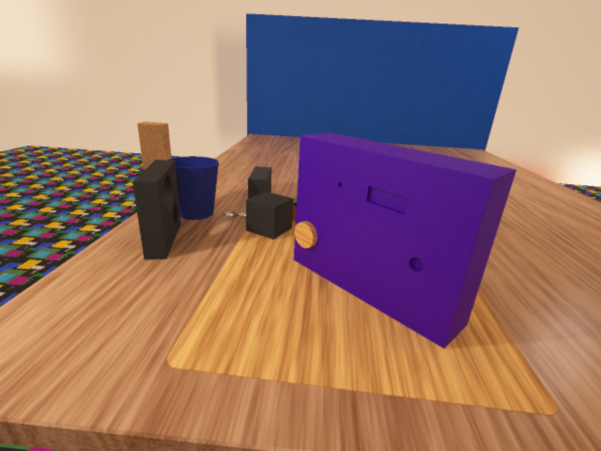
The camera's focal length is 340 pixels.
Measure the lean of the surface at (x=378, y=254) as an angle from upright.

0°

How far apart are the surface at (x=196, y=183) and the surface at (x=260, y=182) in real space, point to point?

12.9 cm

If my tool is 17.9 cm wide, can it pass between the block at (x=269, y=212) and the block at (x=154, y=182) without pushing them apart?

no

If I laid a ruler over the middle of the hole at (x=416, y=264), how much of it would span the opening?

1.5 cm

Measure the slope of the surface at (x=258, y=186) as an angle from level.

90°

